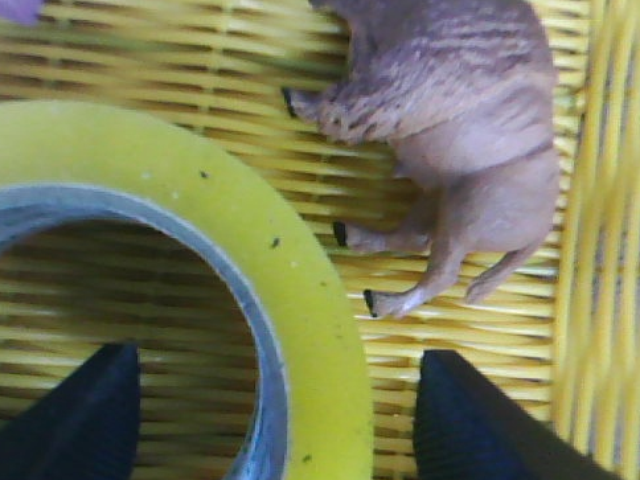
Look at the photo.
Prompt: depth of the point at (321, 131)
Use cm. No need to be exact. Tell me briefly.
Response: It's roughly 16 centimetres from the lens.

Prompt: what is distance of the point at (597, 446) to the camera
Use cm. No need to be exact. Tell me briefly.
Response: Maybe 16 centimetres.

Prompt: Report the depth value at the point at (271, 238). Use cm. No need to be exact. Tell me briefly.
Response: Close to 12 centimetres.

